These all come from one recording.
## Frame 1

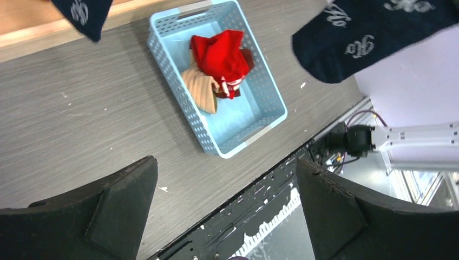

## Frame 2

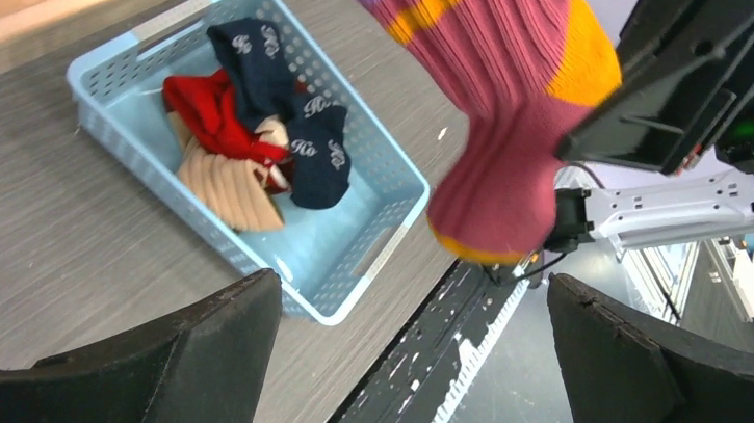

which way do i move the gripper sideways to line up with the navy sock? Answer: Left.
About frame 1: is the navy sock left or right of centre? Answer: Right.
